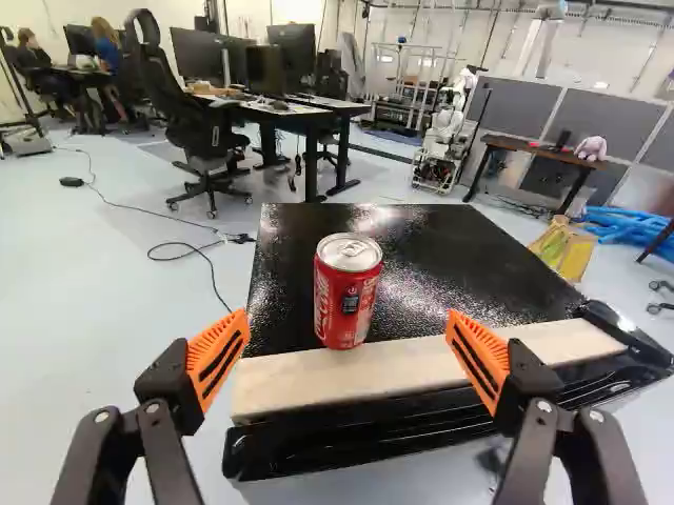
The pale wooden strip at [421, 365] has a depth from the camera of 24.9 centimeters.
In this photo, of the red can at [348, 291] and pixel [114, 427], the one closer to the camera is pixel [114, 427].
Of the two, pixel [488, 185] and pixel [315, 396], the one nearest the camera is pixel [315, 396].
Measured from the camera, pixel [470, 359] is 14.9 centimeters away.
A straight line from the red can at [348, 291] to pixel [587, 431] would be 14.8 centimeters long.
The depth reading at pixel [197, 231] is 178.6 centimeters.
